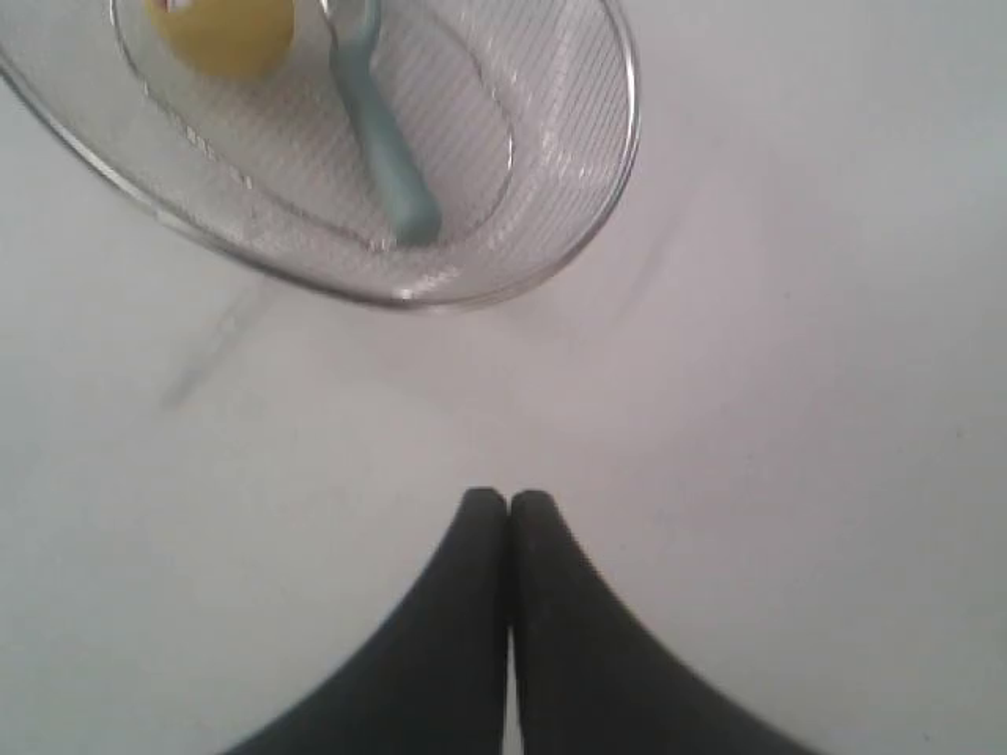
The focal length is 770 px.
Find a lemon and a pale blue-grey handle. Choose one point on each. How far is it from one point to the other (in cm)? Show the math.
Lemon: at (225, 38), depth ≈ 33.3 cm
Pale blue-grey handle: at (411, 205), depth ≈ 35.3 cm
Offset across the image ≈ 10.2 cm
Depth offset = 35.3 - 33.3 = 2.0 cm
Distance = sqrt(offset across the image^2 + depth offset^2) = sqrt(10.2^2 + 2.0^2) = 10.4 cm
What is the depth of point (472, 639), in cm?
7.8
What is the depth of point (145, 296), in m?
0.36
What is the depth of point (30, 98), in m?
0.31
